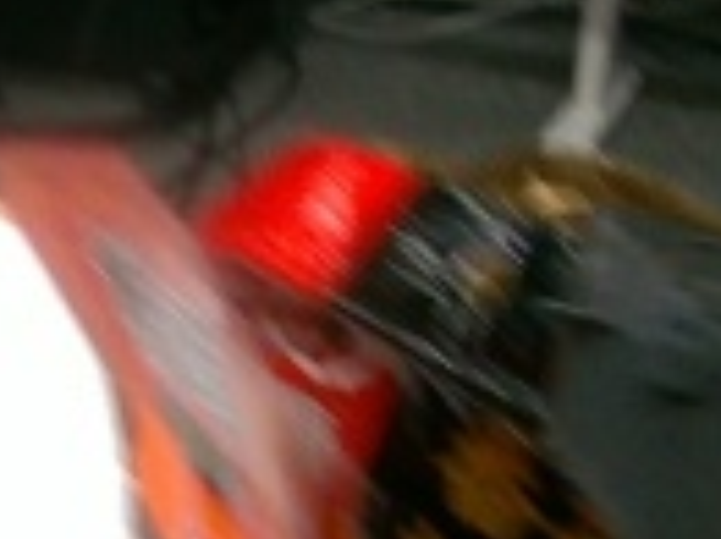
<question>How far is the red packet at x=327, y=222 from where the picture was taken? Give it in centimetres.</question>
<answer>roughly 24.3 cm</answer>
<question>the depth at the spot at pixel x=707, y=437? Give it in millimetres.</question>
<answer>roughly 88 mm</answer>
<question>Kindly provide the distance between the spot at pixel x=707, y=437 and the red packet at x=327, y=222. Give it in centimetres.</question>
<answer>roughly 16.0 cm</answer>
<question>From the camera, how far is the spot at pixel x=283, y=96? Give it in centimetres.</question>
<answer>roughly 197.0 cm</answer>
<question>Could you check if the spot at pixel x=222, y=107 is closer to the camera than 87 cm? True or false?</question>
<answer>false</answer>
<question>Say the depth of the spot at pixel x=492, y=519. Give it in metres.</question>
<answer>roughly 0.241 m</answer>
